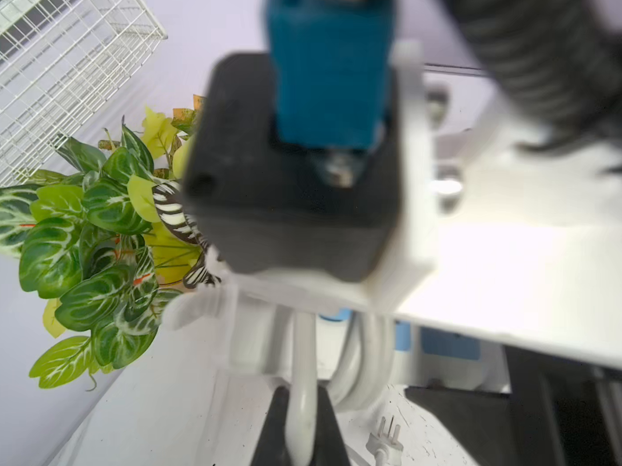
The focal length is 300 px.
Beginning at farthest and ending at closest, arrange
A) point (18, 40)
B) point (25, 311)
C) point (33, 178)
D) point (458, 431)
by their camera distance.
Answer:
point (25, 311)
point (18, 40)
point (33, 178)
point (458, 431)

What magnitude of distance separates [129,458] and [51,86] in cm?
46.0

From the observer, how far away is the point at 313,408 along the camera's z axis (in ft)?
0.24

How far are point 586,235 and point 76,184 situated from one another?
0.30 m

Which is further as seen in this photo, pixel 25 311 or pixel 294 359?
pixel 25 311

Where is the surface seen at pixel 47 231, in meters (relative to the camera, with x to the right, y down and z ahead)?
(-0.192, -0.001, 0.212)

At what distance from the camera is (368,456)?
313 millimetres

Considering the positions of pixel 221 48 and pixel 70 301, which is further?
pixel 221 48

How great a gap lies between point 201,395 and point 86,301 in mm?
272

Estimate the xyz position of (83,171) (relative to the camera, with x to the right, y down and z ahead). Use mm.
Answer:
(-191, -49, 247)

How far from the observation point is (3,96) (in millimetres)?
302

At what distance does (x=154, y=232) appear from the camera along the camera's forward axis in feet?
1.03

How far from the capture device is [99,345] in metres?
0.23

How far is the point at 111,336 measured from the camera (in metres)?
0.24

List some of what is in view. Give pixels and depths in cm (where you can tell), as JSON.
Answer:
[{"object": "pale cord", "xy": [364, 363]}, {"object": "white plug", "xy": [385, 443], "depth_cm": 31.2}, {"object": "power strip", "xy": [445, 346]}]

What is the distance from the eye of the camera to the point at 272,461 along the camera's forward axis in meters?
0.06

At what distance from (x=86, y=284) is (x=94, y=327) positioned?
5.1 centimetres

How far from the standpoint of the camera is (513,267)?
0.06 metres
